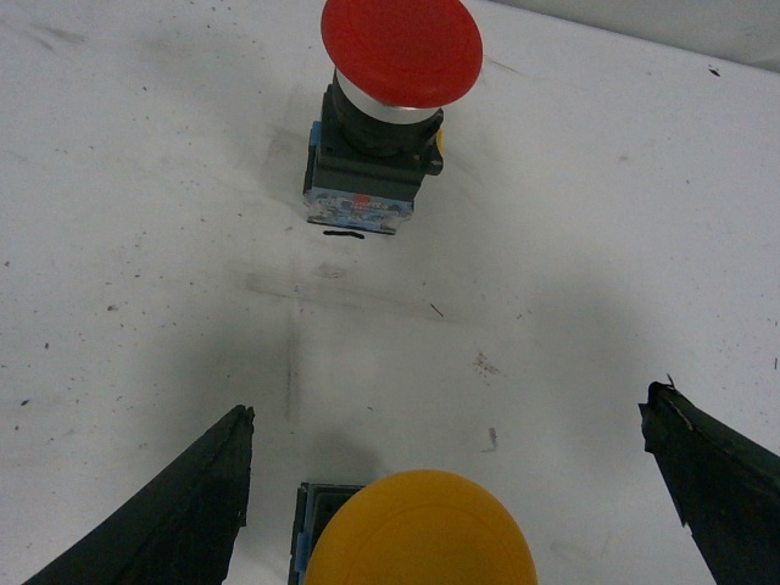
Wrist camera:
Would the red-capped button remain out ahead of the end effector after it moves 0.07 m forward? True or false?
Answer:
False
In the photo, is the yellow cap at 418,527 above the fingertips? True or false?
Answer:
False
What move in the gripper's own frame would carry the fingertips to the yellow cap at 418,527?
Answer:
Left 0.003 m / down 0.001 m / back 0.027 m
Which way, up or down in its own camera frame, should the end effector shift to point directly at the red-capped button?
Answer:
Up
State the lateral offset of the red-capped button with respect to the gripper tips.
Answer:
Left 0.004 m
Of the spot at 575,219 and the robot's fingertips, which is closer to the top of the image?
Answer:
The spot at 575,219
